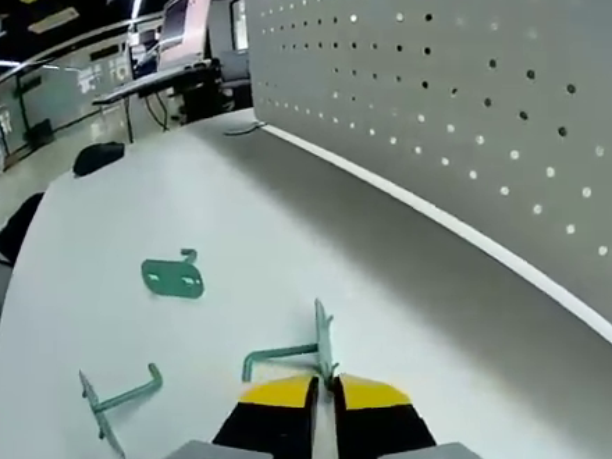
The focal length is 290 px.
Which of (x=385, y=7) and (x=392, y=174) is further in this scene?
(x=392, y=174)

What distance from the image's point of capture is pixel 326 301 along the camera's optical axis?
16.1cm

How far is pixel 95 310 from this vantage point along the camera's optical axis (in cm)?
15.6

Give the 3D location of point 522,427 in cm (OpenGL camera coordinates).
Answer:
(9.8, -9.1, -8.3)

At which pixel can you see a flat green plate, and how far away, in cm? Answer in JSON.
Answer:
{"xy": [174, 274], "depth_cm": 16.1}

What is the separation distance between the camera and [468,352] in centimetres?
12.4

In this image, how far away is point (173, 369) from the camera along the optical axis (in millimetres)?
126

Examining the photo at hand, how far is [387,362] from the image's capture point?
0.126 metres

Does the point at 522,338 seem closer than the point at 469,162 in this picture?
Yes

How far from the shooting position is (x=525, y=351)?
0.382ft

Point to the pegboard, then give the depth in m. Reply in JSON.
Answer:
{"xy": [525, 63], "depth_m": 0.111}

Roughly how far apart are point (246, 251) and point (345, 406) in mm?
141

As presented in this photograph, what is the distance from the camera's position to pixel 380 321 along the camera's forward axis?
0.146m

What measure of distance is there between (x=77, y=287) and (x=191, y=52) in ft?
2.108

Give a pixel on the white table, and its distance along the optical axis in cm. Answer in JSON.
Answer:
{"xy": [441, 313], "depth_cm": 14.6}

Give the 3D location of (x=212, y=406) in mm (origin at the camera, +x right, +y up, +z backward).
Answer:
(-44, -80, -111)

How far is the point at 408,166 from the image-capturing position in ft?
0.736

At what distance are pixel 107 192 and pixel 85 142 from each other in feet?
17.253

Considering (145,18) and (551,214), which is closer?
(551,214)

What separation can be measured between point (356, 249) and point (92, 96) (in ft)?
20.735
